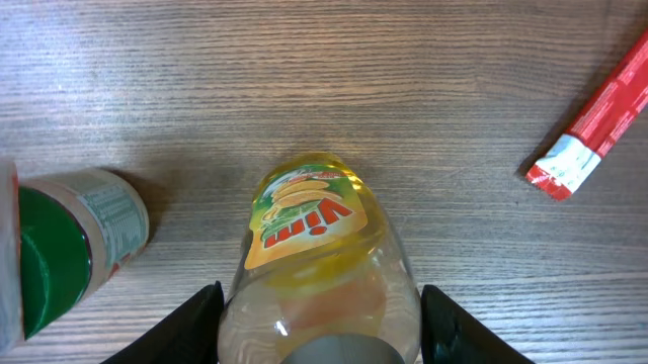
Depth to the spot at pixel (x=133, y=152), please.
Roughly 19.9 cm
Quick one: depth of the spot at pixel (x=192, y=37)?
Roughly 18.9 cm
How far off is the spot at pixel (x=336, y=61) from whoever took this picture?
Roughly 19.4 cm
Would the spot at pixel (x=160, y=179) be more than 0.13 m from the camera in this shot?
Yes
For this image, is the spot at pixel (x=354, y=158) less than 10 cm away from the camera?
No
